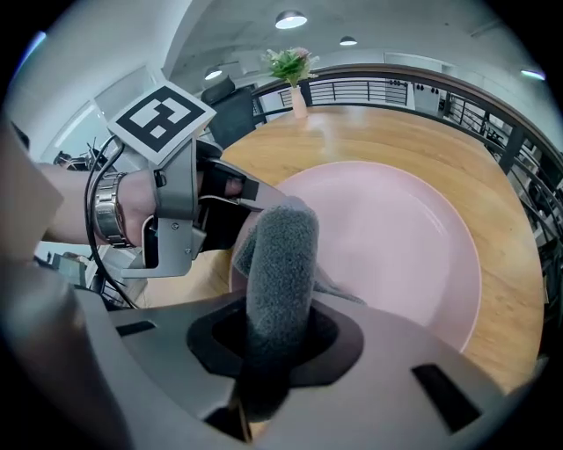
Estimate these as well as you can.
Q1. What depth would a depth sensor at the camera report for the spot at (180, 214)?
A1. Looks like 83 millimeters.

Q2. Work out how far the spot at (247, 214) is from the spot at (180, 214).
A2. That's roughly 83 millimeters.

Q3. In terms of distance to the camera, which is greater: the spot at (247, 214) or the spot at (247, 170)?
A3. The spot at (247, 170) is further away.

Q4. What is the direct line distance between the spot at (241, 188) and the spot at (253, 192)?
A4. It's about 12 millimeters.

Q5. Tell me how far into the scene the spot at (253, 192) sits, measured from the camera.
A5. 123 millimeters.

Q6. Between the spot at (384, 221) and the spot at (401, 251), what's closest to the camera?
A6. The spot at (401, 251) sits closer.

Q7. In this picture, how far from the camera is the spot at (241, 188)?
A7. I'd estimate 117 millimeters.

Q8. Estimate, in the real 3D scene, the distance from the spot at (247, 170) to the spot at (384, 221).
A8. 299 millimeters or so.

